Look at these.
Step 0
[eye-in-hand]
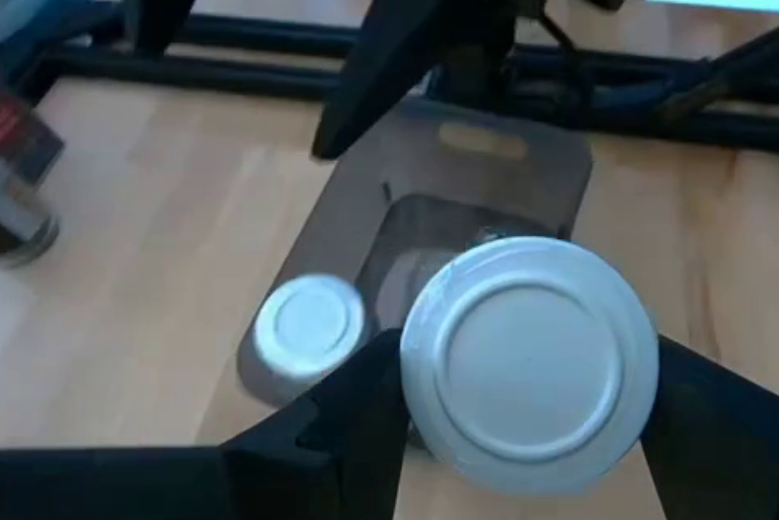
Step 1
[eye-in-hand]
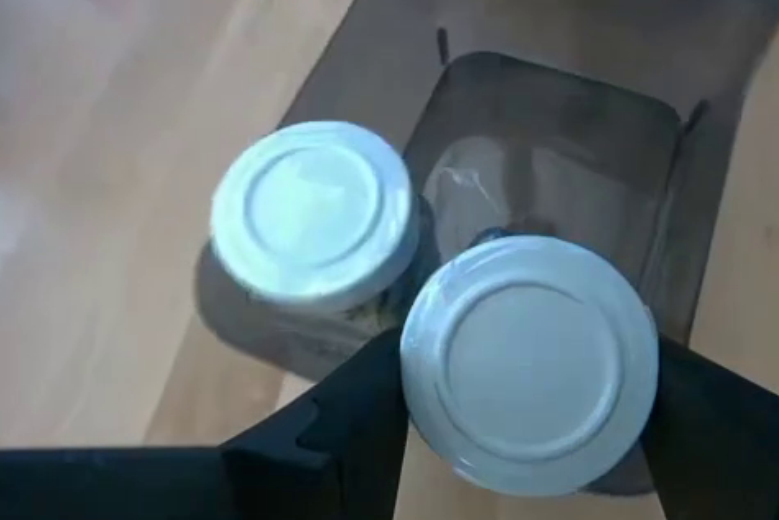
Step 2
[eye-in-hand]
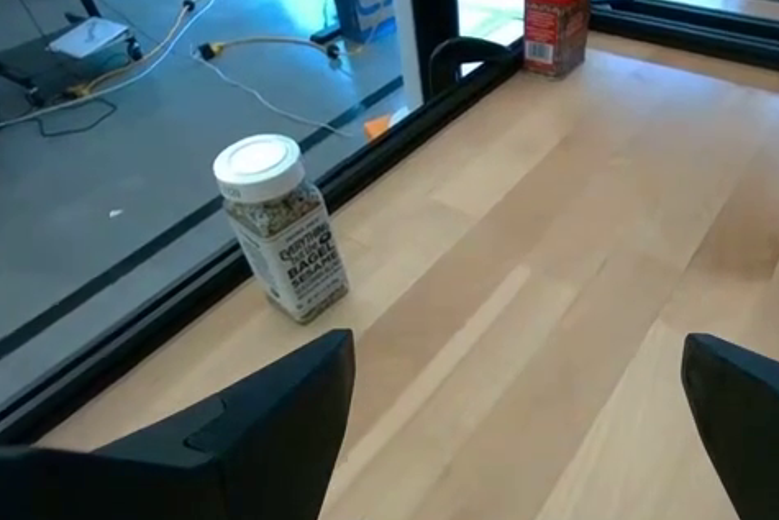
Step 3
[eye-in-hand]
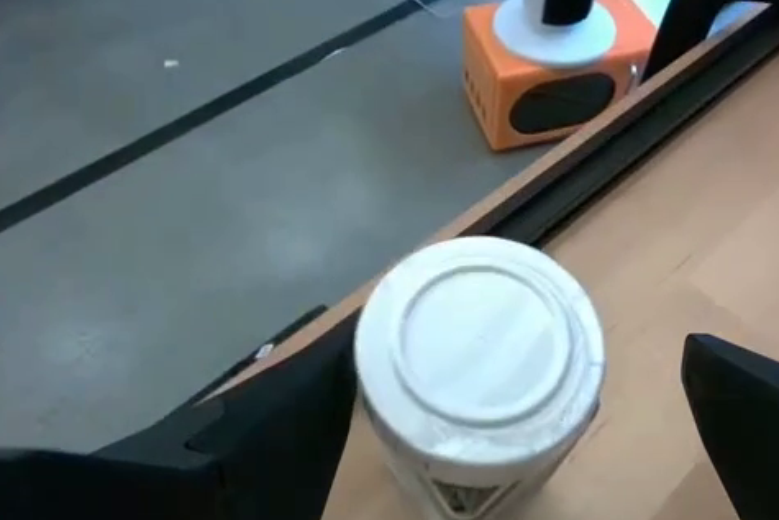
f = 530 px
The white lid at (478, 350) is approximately 43 millimetres in width.
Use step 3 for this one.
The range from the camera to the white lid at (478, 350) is 92 millimetres.
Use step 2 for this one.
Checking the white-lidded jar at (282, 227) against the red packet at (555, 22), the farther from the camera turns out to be the red packet.
